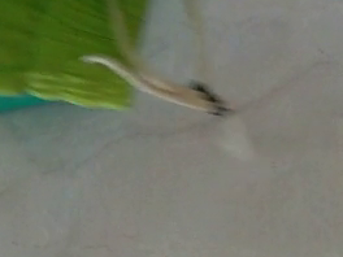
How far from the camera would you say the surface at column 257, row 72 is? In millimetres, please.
473 mm

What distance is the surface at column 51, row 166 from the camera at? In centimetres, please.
58.3 cm

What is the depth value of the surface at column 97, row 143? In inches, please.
21.9 in

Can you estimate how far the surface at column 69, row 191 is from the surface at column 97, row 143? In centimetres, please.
5.8 cm

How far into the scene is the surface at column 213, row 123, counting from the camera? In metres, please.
0.470 m

